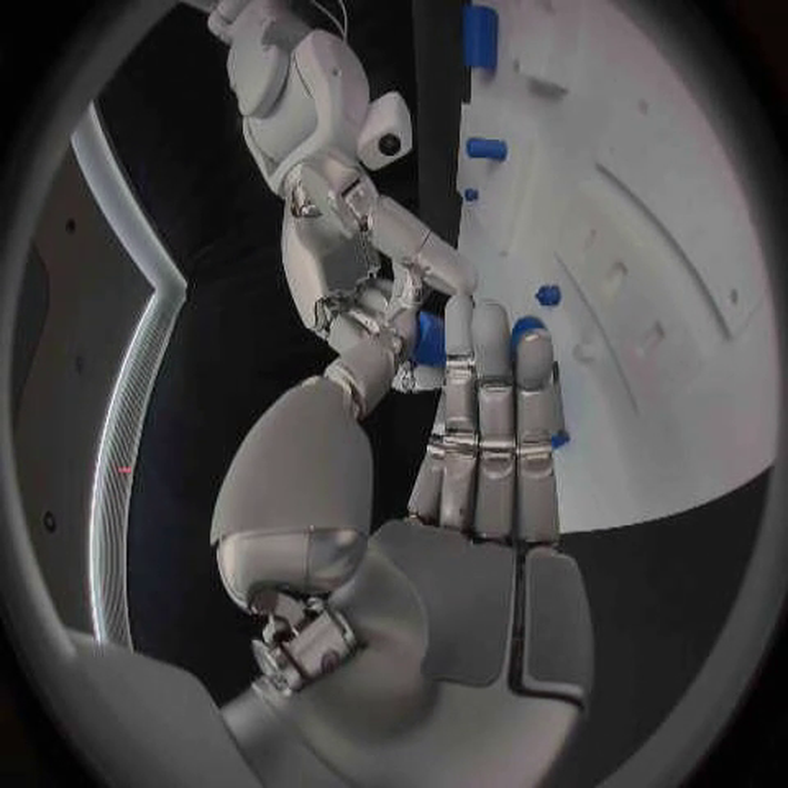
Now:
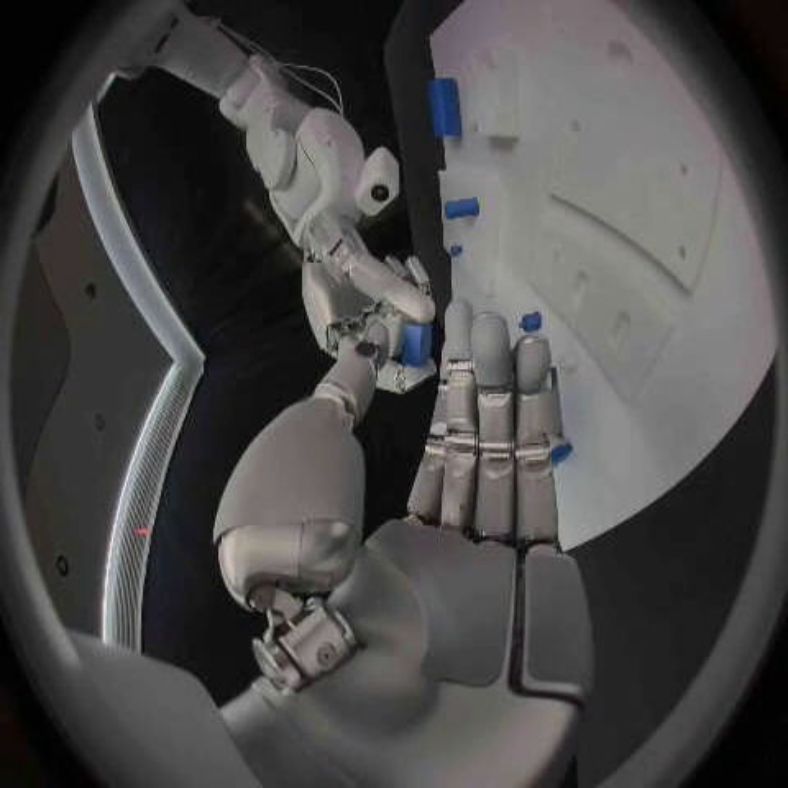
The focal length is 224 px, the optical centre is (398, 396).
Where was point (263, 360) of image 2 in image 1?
[248, 287]
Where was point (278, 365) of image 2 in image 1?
[264, 293]
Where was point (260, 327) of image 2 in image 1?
[246, 253]
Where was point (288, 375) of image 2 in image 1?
[273, 304]
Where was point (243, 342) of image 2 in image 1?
[229, 268]
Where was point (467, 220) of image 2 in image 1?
[489, 164]
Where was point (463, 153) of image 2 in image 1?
[495, 89]
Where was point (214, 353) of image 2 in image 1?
[197, 280]
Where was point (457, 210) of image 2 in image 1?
[478, 150]
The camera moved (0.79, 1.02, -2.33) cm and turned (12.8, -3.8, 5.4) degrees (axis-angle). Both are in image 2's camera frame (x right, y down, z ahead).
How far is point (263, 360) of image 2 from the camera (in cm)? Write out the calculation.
Match in image 1: (248, 287)
Lens distortion: too large to triangulate
Depth ~ 122.9 cm
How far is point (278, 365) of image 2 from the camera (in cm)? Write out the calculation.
Match in image 1: (264, 293)
Lens distortion: too large to triangulate
Depth ~ 117.1 cm
